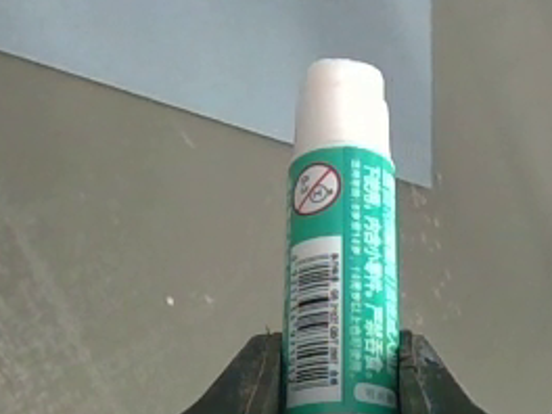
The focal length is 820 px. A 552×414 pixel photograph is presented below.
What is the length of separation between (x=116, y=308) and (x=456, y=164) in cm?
20.9

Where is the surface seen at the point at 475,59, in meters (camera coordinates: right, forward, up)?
(0.104, 0.424, 0.077)

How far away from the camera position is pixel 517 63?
1.502 feet

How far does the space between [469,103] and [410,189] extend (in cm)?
7.5

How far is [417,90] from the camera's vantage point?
1.244 ft

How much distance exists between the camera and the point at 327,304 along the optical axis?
128 millimetres

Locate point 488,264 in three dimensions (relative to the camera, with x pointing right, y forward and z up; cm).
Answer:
(10.8, 40.8, -2.9)

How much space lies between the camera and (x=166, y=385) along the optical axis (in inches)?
10.13

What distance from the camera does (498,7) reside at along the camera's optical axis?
44.9 centimetres

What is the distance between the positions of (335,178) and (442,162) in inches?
10.19

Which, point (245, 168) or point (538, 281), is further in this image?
point (538, 281)

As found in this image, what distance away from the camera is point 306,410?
120 millimetres

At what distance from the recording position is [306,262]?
0.133 m

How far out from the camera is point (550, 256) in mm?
461

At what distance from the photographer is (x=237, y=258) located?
11.24 inches

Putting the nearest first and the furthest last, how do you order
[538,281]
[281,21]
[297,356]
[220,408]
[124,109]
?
[220,408] < [297,356] < [124,109] < [281,21] < [538,281]

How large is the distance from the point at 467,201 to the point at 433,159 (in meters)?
0.033

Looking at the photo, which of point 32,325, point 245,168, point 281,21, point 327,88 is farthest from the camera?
point 281,21

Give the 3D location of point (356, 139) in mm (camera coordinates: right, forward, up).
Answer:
(14, 144, 12)

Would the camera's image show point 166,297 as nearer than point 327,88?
No

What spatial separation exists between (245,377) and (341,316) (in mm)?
18

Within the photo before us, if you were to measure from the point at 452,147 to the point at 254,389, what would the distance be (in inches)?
11.89
